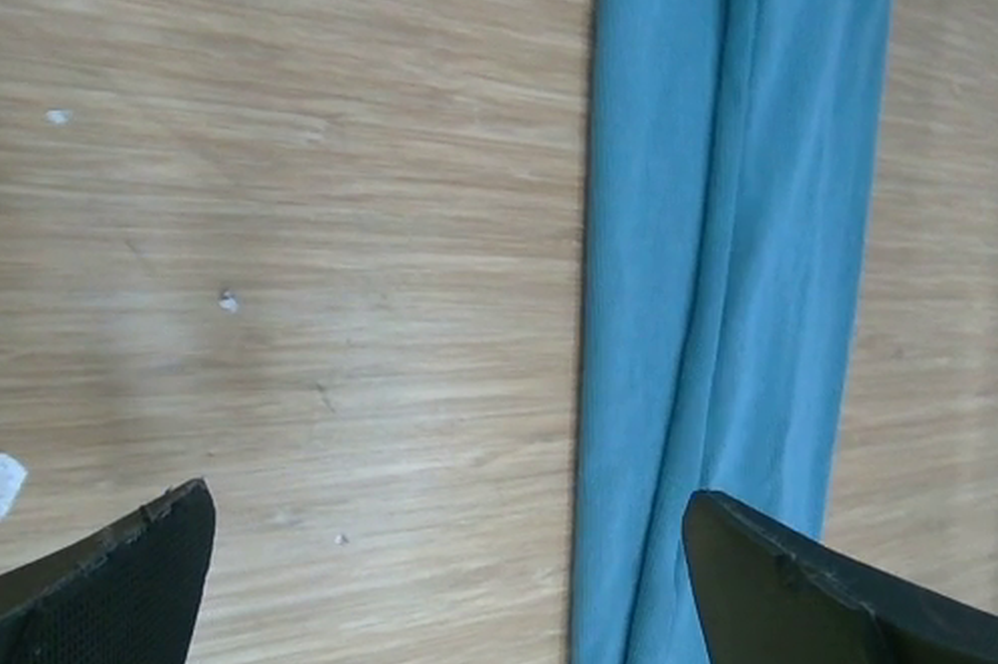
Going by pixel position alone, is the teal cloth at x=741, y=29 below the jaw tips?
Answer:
no
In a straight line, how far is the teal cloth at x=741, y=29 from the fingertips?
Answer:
22 centimeters
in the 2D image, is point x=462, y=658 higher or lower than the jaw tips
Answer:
lower
